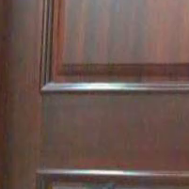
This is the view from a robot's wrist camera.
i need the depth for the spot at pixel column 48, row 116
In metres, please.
0.678 m

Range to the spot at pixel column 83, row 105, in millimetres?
657 mm

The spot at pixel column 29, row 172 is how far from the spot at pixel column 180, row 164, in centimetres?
31.1 cm

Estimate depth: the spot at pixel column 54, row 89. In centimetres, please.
67.9 cm

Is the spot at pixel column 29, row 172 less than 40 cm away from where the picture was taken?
no

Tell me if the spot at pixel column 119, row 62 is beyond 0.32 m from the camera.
yes

